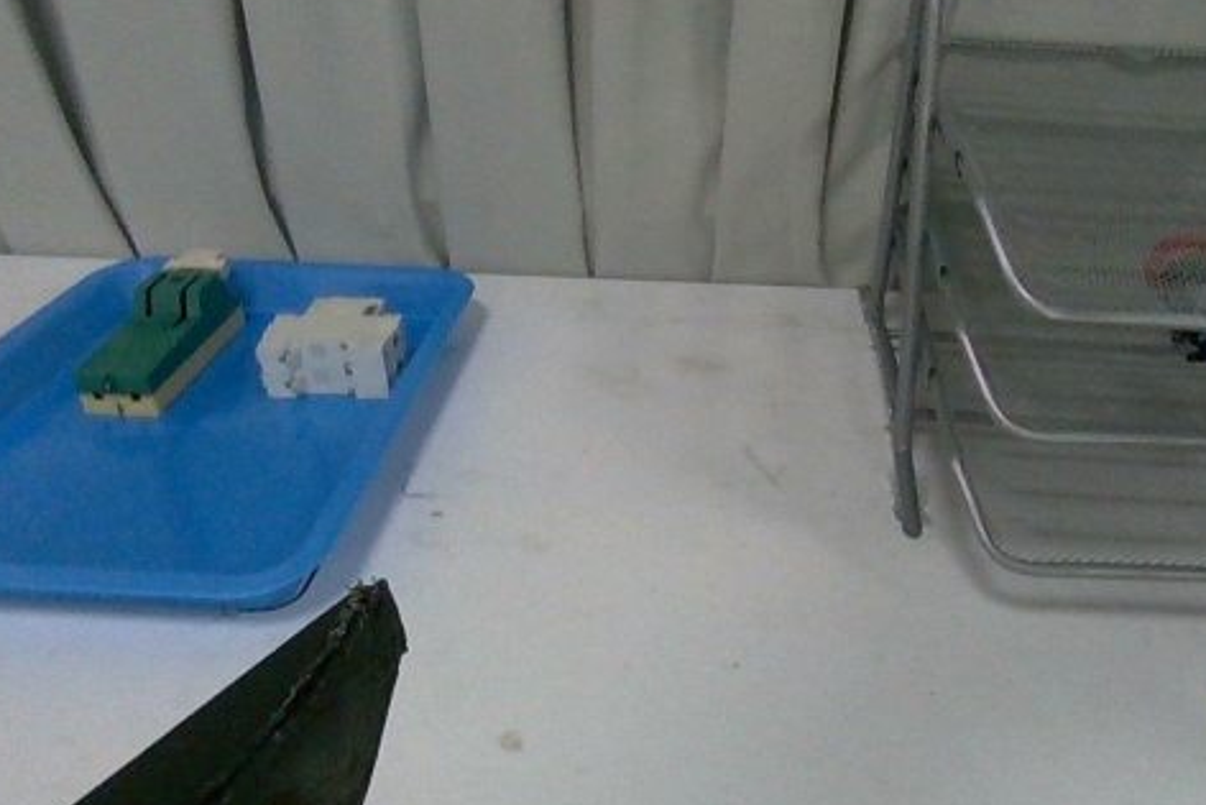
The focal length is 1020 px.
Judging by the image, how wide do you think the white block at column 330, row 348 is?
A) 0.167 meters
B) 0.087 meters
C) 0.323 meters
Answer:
B
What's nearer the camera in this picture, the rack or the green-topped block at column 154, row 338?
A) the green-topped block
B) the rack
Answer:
B
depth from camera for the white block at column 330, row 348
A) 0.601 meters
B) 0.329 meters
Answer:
A
